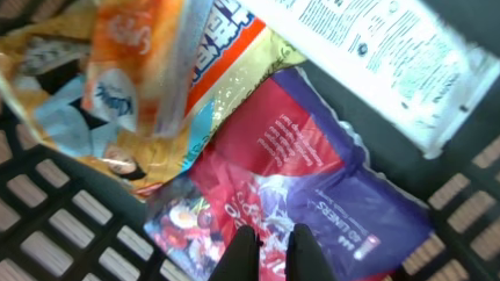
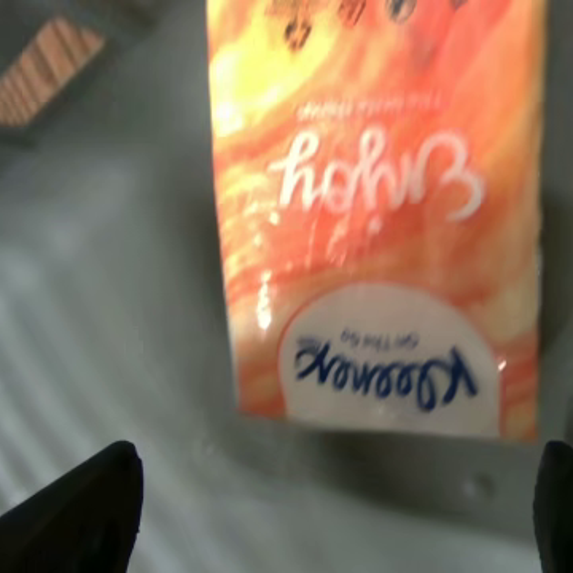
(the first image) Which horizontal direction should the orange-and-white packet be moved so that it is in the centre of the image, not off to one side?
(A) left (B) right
(B)
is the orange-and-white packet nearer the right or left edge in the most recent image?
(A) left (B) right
(B)
